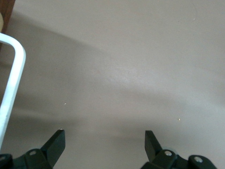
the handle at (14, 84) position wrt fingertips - left 3.5 in, up 2.6 in, back 0.9 in
